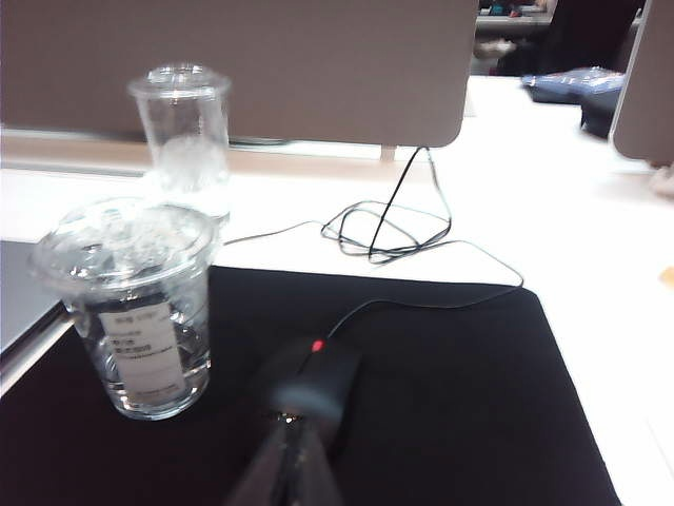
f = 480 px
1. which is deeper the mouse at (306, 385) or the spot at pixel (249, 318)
spot at pixel (249, 318)
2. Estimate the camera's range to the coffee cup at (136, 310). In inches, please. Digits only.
9.5
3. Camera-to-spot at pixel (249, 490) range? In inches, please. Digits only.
3.1
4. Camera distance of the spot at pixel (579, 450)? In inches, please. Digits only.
10.7
